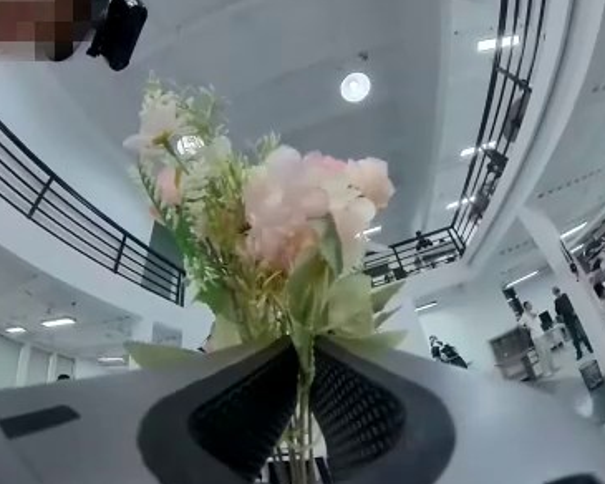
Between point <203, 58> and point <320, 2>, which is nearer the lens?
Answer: Point <320, 2>.
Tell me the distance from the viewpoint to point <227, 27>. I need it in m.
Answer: About 2.97 meters.
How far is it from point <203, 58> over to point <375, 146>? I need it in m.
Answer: About 3.75 meters.
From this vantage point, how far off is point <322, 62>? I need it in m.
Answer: About 3.57 meters.
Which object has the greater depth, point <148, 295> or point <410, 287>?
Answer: Point <410, 287>.
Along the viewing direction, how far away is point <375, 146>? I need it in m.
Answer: About 4.97 meters.
